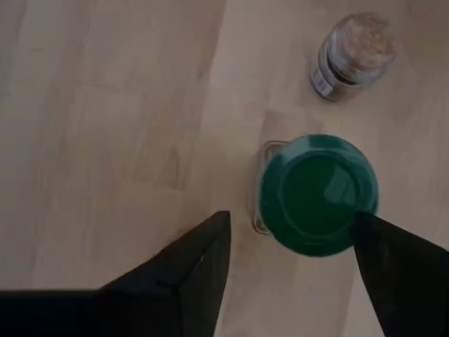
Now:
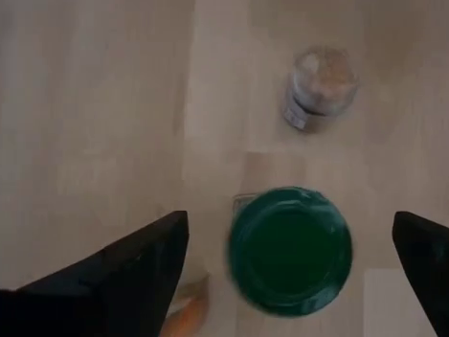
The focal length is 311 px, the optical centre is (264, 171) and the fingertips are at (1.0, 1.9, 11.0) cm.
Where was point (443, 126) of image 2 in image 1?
out of view
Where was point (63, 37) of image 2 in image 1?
out of view
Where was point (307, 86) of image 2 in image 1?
[346, 49]
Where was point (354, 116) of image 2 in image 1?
[379, 92]
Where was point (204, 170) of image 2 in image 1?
[224, 120]
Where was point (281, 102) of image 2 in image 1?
[311, 66]
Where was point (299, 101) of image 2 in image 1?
[332, 64]
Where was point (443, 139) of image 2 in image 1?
out of view
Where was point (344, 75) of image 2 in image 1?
[382, 45]
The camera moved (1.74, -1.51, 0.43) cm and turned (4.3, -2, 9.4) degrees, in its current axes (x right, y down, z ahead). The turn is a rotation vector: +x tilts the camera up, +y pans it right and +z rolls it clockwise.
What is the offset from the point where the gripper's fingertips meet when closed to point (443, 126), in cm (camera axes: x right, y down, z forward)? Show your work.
Match in image 1: out of view, so can't triangulate
Depth by eye ≈ 24.1 cm
Right of the camera = (x − centre x) × depth / focal length = (443 − 264) × 24.1 / 311 = 13.9 cm
Down from the camera = (y − centre y) × depth / focal length = (126 − 171) × 24.1 / 311 = -3.5 cm
Offset = (right, down, depth) − fingertips = (13.9, -3.5, 24.1) − (1.0, 1.9, 11.0) = (12.9, -5.4, 13.1) cm
Would the fingertips close on that exact spot? no
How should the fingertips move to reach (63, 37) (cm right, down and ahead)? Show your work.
Match in image 1: out of view, so can't triangulate
Depth by eye ≈ 22.9 cm
Right of the camera ≈ -15.0 cm
Down from the camera ≈ -10.0 cm
Offset = (right, down, depth) − fingertips = (-15.0, -10.0, 22.9) − (1.0, 1.9, 11.0) = (-16.0, -11.9, 11.9) cm
Would the fingertips close on that exact spot? no
